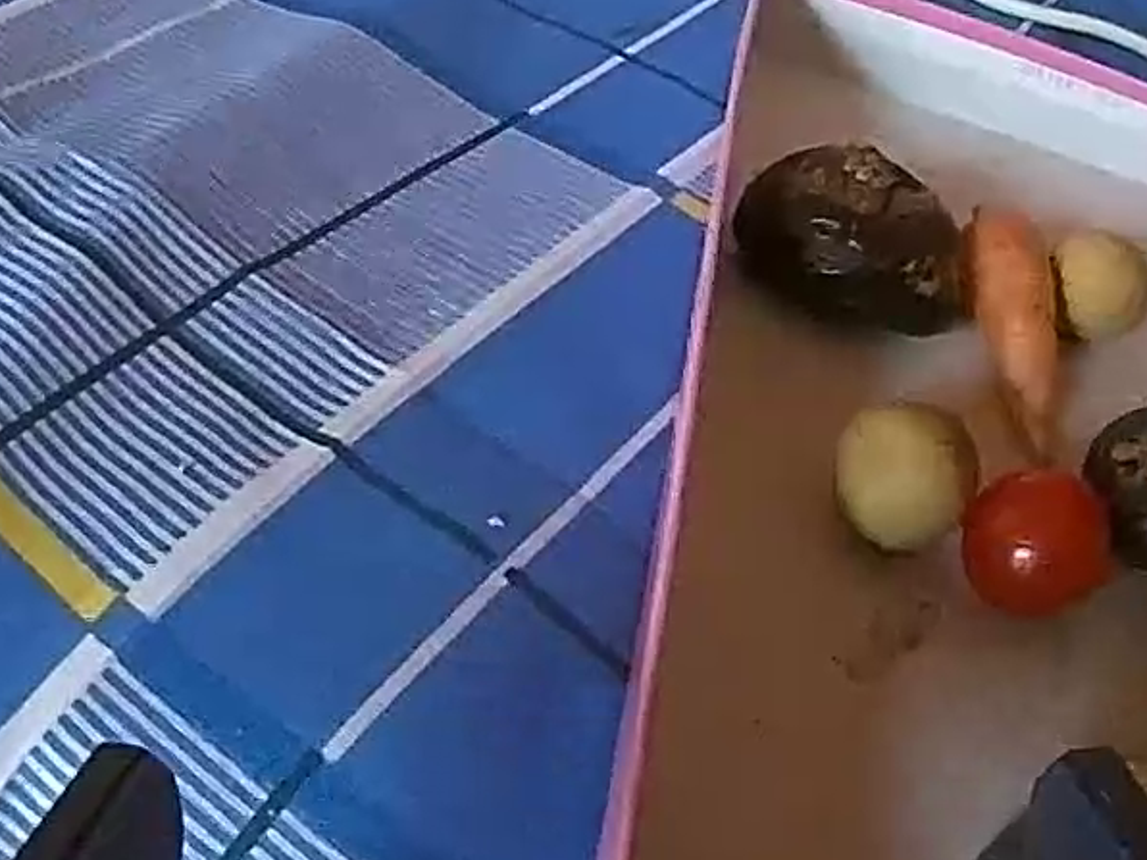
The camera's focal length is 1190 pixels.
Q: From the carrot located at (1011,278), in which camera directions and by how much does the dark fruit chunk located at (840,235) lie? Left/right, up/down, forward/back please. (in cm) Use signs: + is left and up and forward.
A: 4.0, 0.6, -1.2
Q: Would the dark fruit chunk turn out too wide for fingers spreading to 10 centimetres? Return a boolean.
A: false
